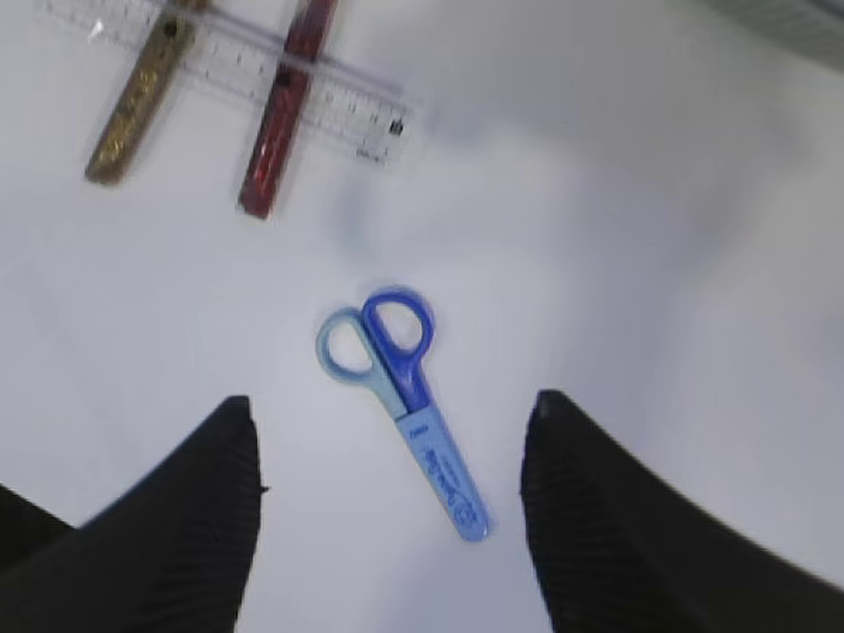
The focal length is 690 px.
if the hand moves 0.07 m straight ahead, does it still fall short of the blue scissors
Yes
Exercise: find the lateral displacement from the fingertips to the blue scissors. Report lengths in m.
0.007 m to the right
